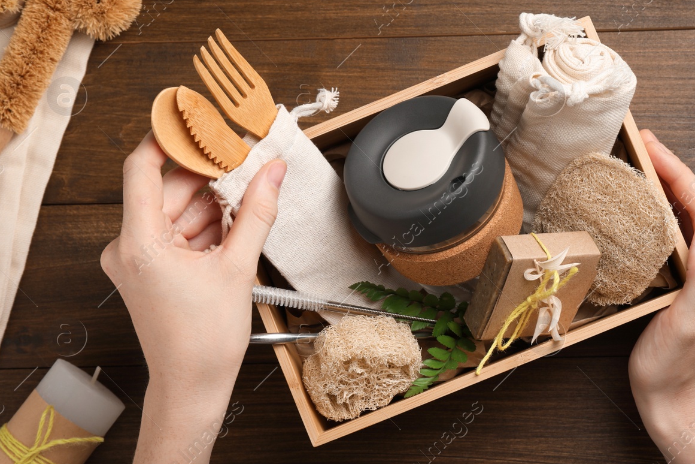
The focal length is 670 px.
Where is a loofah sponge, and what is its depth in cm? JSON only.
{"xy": [611, 222], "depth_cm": 40.8}
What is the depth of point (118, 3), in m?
0.526
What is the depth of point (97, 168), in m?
0.545
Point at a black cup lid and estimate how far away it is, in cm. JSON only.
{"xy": [427, 201], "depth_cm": 36.9}
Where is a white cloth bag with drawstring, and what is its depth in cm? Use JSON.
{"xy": [307, 214], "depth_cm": 42.5}
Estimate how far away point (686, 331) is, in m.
0.438
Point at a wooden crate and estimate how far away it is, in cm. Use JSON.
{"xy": [506, 362], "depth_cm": 41.8}
